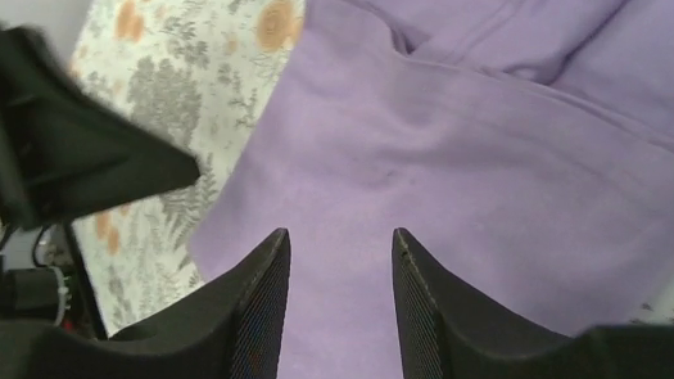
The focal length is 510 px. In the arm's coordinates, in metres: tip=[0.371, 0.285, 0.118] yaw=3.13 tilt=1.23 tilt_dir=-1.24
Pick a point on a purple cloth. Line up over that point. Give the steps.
Purple cloth: pixel (474, 111)
Going straight down, the gripper lands at: (501, 257)
Gap right in the image: about -0.005 m
Gap up in the image: about 0.067 m
Image right, in the arm's axes = (cos(yaw), sin(yaw)) = (cos(3.13), sin(3.13)) = (-1.000, 0.012)
Image up, in the arm's axes = (-sin(yaw), cos(yaw)) = (-0.012, -1.000)
Move = gap right * image right + gap up * image up = -0.005 * (-1.000, 0.012) + 0.067 * (-0.012, -1.000) = (0.004, -0.067) m
New position = tip + move = (0.371, 0.285) + (0.004, -0.067) = (0.375, 0.218) m
Length of the move = sqrt(0.004^2 + (-0.067)^2) = 0.067 m
Already lined up (within 0.02 m)? 0.067 >= 0.02, so no
